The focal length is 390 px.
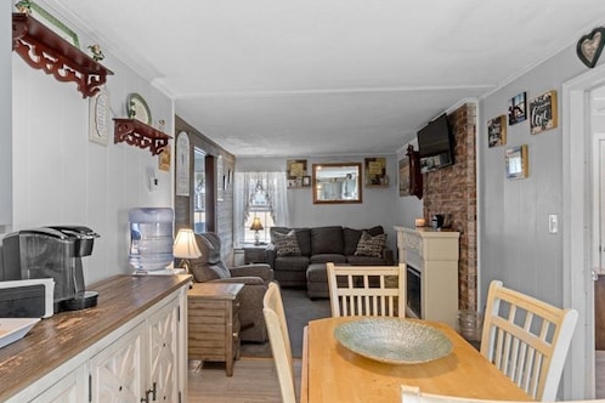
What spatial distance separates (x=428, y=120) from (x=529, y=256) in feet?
7.17

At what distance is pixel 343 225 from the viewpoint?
285 inches

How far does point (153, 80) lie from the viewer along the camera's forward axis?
9.85 ft

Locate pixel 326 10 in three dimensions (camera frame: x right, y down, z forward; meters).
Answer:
(0.11, -0.95, 2.02)

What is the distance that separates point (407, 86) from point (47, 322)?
3002mm

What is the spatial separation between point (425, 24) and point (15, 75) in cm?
200

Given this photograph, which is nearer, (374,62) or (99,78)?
(99,78)

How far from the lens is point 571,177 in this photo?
2513 mm

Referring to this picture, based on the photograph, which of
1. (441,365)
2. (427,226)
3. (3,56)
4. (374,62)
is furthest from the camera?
(427,226)

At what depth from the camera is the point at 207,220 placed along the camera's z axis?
18.1 ft

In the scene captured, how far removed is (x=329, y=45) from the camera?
8.03 ft

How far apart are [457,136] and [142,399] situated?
145 inches

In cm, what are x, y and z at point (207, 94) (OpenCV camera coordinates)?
(-83, -93, 341)

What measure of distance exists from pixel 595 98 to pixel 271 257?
4483 millimetres

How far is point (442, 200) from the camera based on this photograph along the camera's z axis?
15.1 feet

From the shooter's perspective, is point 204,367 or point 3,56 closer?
point 3,56

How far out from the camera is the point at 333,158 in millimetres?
7246

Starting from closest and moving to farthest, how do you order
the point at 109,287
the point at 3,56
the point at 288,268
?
the point at 3,56 < the point at 109,287 < the point at 288,268

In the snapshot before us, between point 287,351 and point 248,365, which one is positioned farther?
point 248,365

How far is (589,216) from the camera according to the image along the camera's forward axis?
2514 mm

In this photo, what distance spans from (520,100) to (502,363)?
208 cm

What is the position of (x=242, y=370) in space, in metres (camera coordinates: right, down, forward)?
(-0.50, 1.40, 3.14)

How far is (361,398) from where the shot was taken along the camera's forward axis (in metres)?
1.14
